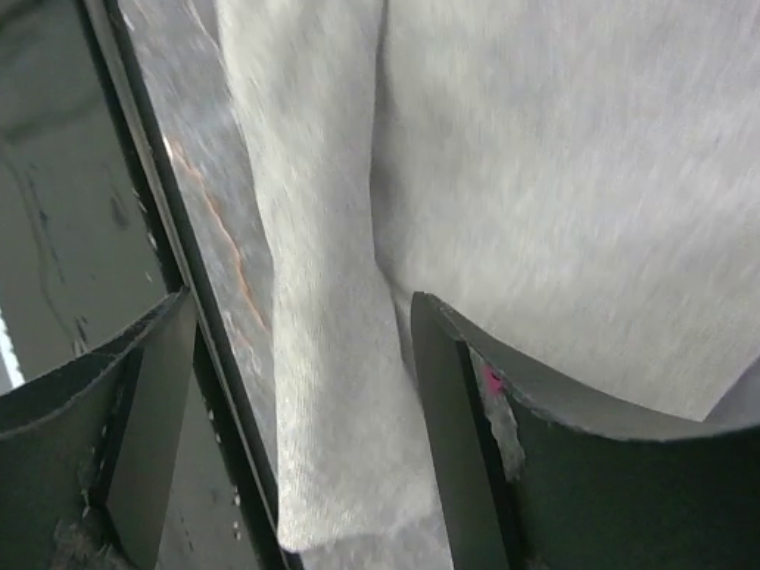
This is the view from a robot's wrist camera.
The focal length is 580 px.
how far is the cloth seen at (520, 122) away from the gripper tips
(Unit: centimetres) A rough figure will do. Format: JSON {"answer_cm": 12}
